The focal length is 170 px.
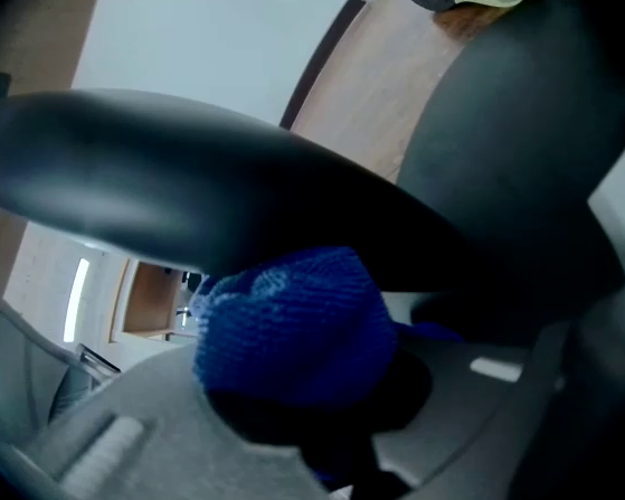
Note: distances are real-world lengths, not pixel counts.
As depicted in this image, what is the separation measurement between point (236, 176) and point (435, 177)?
0.208 metres

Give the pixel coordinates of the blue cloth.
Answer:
[293,317]

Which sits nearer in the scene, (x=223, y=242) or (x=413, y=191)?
(x=223, y=242)

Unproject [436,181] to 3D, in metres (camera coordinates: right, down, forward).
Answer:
(0.140, -0.074, 0.157)

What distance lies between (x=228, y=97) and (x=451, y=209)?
1349 mm

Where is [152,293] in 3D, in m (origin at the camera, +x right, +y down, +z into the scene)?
(-1.146, 0.338, 0.923)

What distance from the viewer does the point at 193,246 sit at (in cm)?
4.5

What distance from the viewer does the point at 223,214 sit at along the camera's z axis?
44 mm

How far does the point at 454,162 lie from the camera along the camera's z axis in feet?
0.449

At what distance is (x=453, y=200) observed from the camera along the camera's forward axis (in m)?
0.139

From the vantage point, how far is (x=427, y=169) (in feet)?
0.550

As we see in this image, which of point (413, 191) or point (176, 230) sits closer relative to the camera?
point (176, 230)

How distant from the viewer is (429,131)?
0.536 feet

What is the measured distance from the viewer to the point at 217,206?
0.142ft

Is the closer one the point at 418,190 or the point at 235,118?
the point at 235,118

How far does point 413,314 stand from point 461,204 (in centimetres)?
12.0

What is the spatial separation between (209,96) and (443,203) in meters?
1.391

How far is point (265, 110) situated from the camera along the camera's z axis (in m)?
0.917
